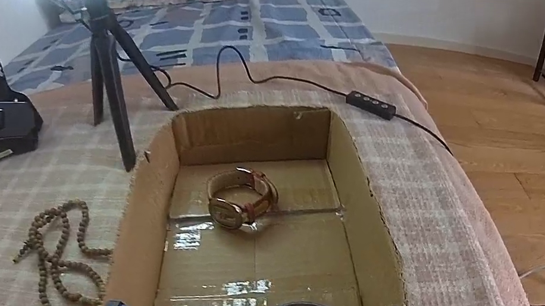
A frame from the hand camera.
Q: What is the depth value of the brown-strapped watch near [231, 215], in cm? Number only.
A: 30.2
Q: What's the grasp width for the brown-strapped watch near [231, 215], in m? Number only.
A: 0.059
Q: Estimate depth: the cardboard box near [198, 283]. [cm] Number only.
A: 27.7
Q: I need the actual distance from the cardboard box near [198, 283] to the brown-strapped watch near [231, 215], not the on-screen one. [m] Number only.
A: 0.062
